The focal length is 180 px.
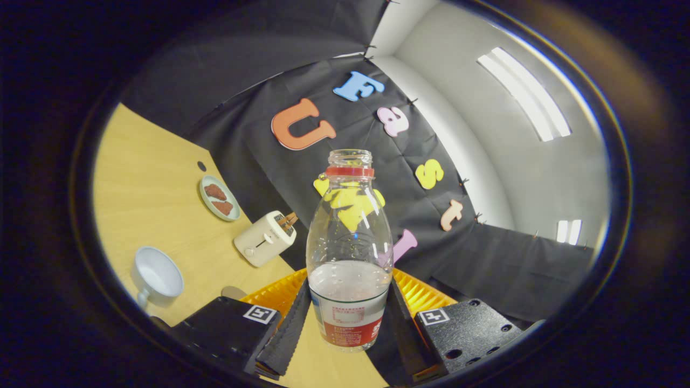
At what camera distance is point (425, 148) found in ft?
3.669

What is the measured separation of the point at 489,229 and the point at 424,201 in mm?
689

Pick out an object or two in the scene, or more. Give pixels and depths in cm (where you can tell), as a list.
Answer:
- clear plastic bottle (349, 253)
- white cup (157, 275)
- small round brownish disc (233, 293): 28.1 cm
- wooden table (156, 177)
- yellow ribbed rack (420, 293): 8.8 cm
- pale plate (220, 198): 52.5 cm

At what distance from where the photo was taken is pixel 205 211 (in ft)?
1.352

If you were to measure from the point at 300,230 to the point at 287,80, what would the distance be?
1.015 m

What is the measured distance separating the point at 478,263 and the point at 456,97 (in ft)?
5.389

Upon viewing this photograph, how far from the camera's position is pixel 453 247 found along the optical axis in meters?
1.152

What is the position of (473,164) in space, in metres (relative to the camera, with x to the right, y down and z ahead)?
(1.160, -0.388, 1.338)

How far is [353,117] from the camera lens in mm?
949

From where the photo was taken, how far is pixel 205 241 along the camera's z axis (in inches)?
12.81

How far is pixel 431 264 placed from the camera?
1.088m

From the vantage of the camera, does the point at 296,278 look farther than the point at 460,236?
No

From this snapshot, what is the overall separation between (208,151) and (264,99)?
452mm

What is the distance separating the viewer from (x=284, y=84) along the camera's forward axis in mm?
783

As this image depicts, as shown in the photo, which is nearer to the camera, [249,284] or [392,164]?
[249,284]

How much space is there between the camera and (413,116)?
110.5 cm

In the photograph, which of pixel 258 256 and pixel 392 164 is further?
pixel 392 164

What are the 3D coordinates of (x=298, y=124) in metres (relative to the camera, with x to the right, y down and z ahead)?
(-0.273, -0.465, 0.837)
